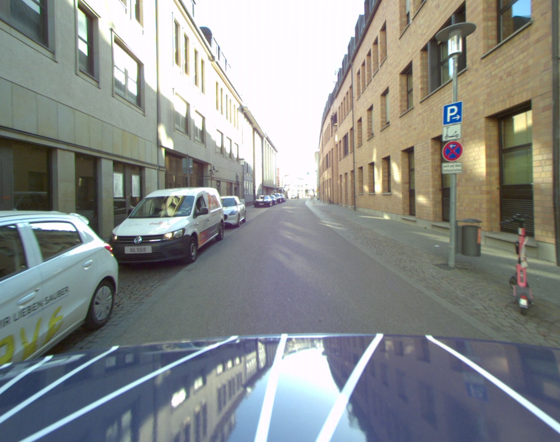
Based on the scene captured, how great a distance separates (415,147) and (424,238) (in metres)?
4.09

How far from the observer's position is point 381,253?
26.2 feet

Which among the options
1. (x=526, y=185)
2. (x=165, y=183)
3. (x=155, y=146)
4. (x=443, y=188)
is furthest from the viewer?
(x=165, y=183)

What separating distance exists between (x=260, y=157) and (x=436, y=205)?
3723 cm

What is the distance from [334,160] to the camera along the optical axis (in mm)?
33684

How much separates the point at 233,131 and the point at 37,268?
89.0ft

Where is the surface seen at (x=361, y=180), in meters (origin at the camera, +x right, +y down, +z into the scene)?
(6.55, -3.32, 22.25)

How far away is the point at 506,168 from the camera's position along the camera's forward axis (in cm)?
731

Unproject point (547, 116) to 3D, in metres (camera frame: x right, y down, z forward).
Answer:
(5.50, -2.16, 5.49)

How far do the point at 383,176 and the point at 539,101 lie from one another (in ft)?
35.2

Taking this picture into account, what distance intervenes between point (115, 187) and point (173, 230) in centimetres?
526

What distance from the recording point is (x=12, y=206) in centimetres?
615

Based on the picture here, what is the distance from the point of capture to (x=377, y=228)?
43.7ft

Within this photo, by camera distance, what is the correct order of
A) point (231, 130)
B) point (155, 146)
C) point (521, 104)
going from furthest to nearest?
point (231, 130)
point (155, 146)
point (521, 104)

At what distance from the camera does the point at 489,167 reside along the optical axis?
7406 millimetres

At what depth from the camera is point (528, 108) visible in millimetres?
5945

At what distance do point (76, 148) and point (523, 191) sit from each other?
38.1 feet

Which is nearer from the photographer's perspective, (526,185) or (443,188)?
(526,185)

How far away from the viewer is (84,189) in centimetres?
828

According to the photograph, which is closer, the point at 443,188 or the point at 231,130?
the point at 443,188

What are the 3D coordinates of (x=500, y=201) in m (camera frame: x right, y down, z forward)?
(5.96, -0.54, 7.48)

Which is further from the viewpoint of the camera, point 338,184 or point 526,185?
point 338,184

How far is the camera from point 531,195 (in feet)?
20.9
